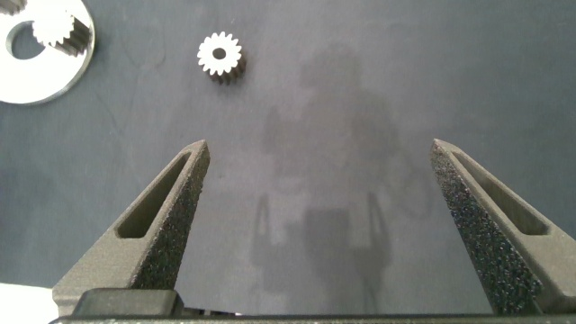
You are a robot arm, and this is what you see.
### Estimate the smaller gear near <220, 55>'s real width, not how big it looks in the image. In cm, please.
4.1 cm

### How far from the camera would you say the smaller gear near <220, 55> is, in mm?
288 mm

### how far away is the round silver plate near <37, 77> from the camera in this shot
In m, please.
0.303 m

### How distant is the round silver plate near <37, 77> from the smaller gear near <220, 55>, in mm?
197 mm

